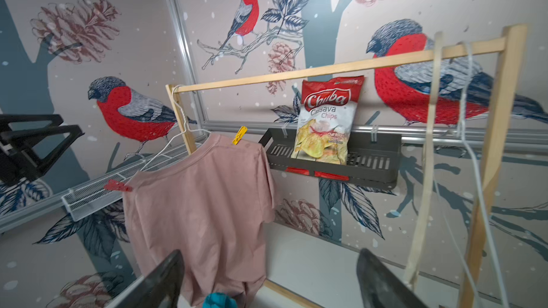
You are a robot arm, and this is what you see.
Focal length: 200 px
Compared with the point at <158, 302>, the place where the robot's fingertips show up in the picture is higher.
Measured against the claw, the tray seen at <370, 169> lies right.
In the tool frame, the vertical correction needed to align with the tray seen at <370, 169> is 164 mm down.
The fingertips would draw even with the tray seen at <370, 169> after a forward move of 320 mm.
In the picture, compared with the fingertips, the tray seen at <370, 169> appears higher.
